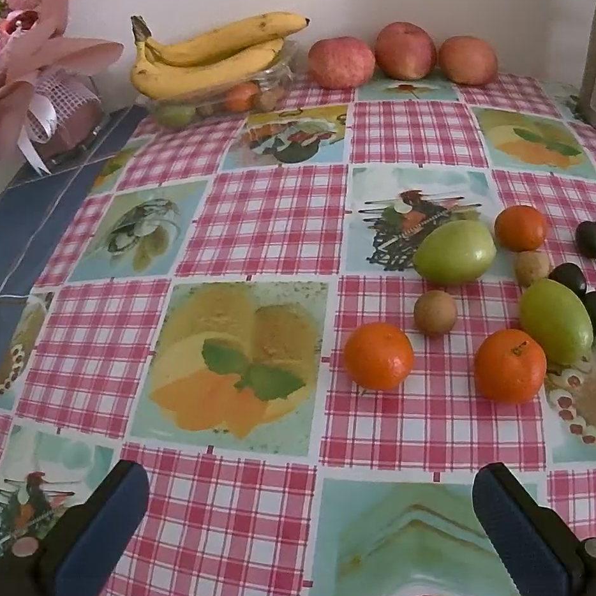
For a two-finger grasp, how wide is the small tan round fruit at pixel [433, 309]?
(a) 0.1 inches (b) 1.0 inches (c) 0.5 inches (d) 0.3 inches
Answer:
b
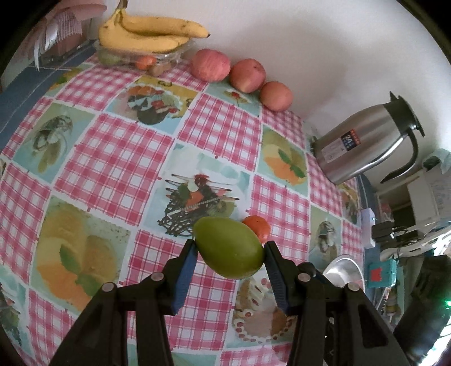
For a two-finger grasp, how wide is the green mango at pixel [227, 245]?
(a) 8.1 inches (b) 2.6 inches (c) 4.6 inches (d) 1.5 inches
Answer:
d
